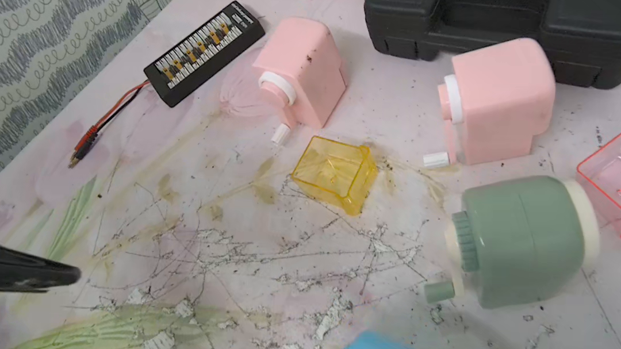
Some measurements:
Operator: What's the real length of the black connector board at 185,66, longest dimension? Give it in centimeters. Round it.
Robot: Probably 14 cm.
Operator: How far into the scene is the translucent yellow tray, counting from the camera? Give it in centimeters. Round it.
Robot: Depth: 33 cm.
